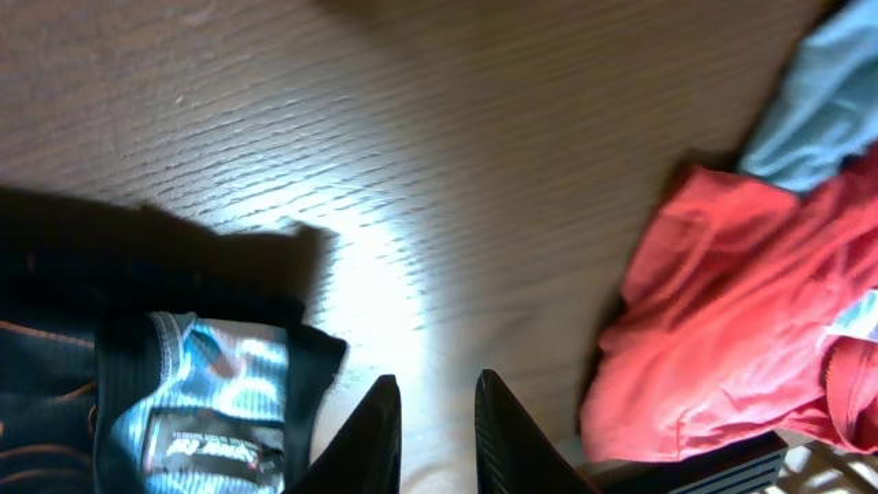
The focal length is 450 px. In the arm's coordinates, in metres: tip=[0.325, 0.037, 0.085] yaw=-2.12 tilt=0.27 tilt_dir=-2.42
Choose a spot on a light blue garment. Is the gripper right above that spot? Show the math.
Light blue garment: at (818, 128)
Spot straight below the gripper: (374, 216)
Offset right in the image ≈ 0.189 m
Offset up in the image ≈ 0.029 m
Image right, in the arm's axes = (cos(yaw), sin(yaw)) = (cos(-2.12), sin(-2.12)) = (-0.522, -0.853)
Image up, in the arm's axes = (-sin(yaw), cos(yaw)) = (0.853, -0.522)
Move = offset right × image right + offset up × image up = 0.189 × (-0.522, -0.853) + 0.029 × (0.853, -0.522) = (-0.074, -0.176) m
Target = tip + move = (0.325, 0.037) + (-0.074, -0.176) = (0.251, -0.139) m
Length of the move = √((-0.074)² + (-0.176)²) = 0.191 m
Lined up (within 0.02 m)? 0.191 ≥ 0.02, so no
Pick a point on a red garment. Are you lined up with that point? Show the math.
Red garment: at (755, 262)
Spot straight below the gripper: (374, 216)
Offset right in the image ≈ 0.172 m
Offset up in the image ≈ -0.031 m
Image right, in the arm's axes = (cos(yaw), sin(yaw)) = (cos(-2.12), sin(-2.12)) = (-0.522, -0.853)
Image up, in the arm's axes = (-sin(yaw), cos(yaw)) = (0.853, -0.522)
Move = offset right × image right + offset up × image up = 0.172 × (-0.522, -0.853) + (-0.031) × (0.853, -0.522) = (-0.116, -0.131) m
Target = tip + move = (0.325, 0.037) + (-0.116, -0.131) = (0.209, -0.094) m
Length of the move = √((-0.116)² + (-0.131)²) = 0.175 m
Lined up (within 0.02 m)? 0.175 ≥ 0.02, so no
